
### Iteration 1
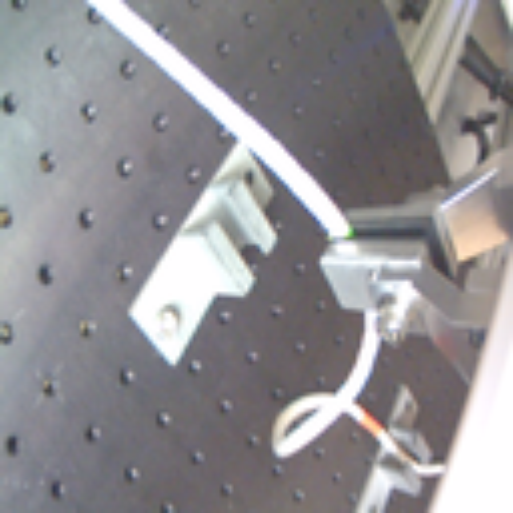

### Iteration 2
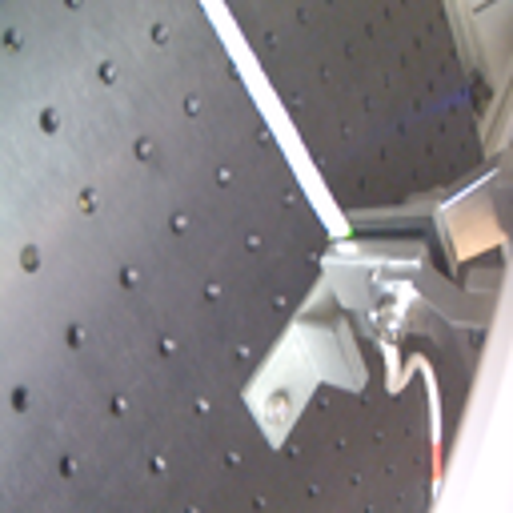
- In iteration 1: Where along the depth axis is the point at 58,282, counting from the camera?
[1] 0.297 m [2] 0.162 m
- 2

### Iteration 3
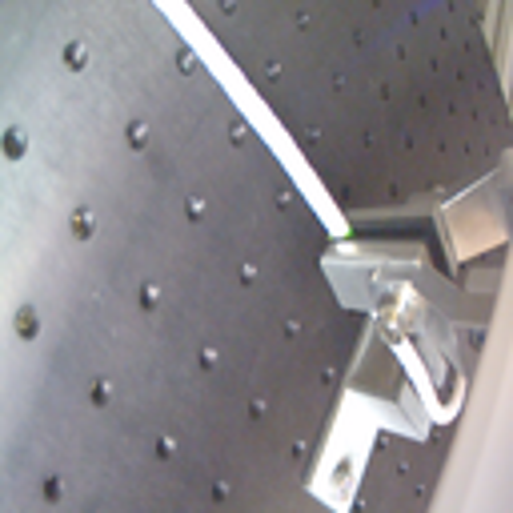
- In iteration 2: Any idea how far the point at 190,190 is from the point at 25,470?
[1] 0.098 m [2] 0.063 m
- 1
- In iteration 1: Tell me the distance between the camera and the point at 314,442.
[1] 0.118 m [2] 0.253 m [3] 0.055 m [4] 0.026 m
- 2
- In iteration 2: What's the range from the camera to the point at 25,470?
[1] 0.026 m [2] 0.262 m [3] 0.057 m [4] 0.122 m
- 4
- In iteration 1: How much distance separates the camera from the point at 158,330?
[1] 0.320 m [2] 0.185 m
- 2
